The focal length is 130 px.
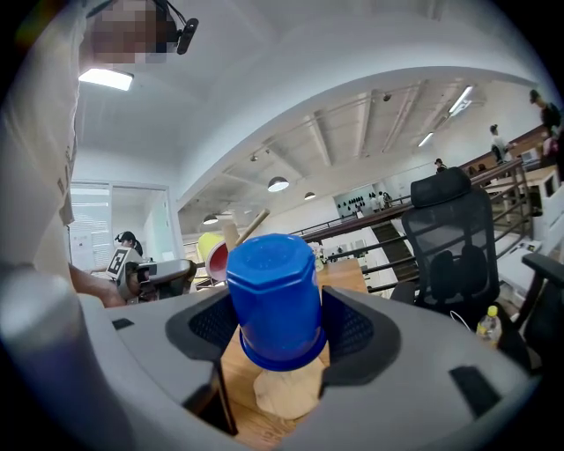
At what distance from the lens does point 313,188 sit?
272.67 inches

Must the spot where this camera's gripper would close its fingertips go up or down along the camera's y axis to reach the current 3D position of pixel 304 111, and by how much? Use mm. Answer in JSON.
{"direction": "up", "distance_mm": 1181}

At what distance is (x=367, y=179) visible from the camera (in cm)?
596.5

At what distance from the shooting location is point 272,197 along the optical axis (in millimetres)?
7640

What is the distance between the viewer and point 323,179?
668.1cm

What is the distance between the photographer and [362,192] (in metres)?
7.08

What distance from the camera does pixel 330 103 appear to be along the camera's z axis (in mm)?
1051

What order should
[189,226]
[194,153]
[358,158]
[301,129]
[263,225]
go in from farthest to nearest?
1. [263,225]
2. [358,158]
3. [189,226]
4. [301,129]
5. [194,153]

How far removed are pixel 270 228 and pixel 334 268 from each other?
23.926ft

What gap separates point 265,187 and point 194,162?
432.0 cm

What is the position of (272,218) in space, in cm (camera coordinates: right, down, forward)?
(-66.8, -20.4, 793.7)

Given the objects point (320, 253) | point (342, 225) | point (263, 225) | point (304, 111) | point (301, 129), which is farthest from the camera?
point (263, 225)

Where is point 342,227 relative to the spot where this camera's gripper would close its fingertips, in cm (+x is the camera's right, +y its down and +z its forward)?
(46.0, -1.1, 87.5)

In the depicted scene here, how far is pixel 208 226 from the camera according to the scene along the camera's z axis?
17.623ft

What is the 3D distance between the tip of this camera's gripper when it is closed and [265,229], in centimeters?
809.5

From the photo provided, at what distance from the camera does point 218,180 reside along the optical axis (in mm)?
4546

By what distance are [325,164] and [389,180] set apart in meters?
3.67

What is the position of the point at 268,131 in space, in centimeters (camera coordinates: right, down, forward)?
(-17.0, -99.4, 129.0)

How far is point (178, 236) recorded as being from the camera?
73.70 inches

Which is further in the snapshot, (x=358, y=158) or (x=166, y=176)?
(x=358, y=158)

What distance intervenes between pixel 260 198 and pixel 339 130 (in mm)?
4973

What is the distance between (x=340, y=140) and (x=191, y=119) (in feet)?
15.61

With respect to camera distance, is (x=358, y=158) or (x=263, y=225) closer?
(x=358, y=158)

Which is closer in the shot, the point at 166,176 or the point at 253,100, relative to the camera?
the point at 253,100

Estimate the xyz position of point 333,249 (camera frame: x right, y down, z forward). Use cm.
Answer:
(252.4, 139.8, 646.0)

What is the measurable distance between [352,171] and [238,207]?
19.914ft

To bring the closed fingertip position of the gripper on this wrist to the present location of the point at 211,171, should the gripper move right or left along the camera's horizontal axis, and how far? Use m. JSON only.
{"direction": "left", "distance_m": 0.998}
